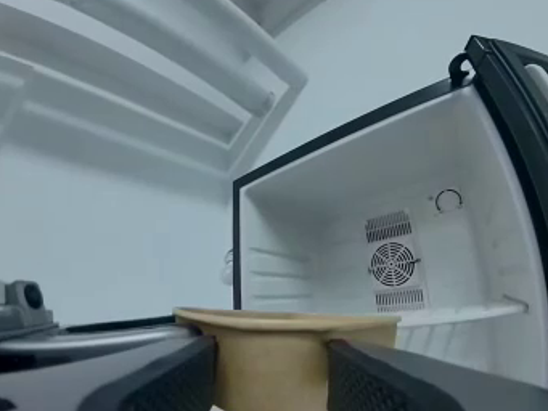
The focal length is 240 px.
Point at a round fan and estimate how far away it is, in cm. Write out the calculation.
Position in the image: (394, 262)
Edges: (373, 254), (412, 274)
Size in the image = sqrt((412 - 373)**2 + (274 - 254)**2) = 44 px
Real size ~ 8.1 cm
Depth = focal length * real size / size in the image = 240 * 8.1 / 44 = 44.2 cm
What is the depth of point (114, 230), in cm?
73.5
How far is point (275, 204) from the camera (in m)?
0.46
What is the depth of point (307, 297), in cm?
49.6
